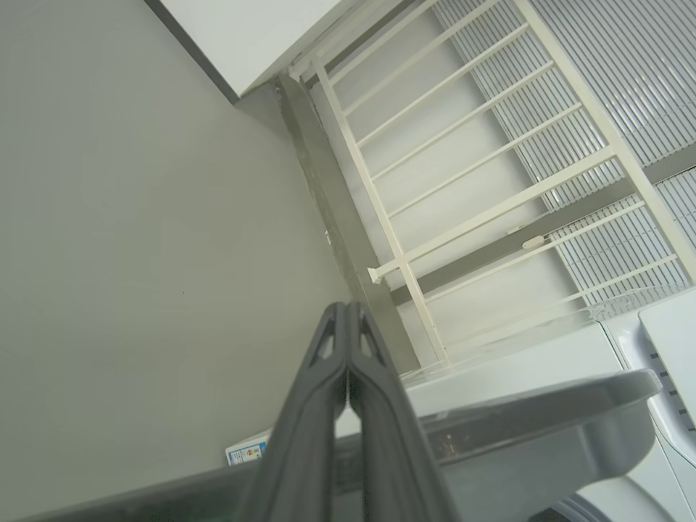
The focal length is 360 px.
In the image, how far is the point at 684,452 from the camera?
375 millimetres

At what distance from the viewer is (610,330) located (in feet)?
1.301

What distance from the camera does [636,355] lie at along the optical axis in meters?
0.389

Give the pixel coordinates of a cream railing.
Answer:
[477,181]

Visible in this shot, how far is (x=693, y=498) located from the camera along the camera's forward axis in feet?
1.207

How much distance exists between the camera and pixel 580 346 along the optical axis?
0.405 metres

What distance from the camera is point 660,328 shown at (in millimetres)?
388
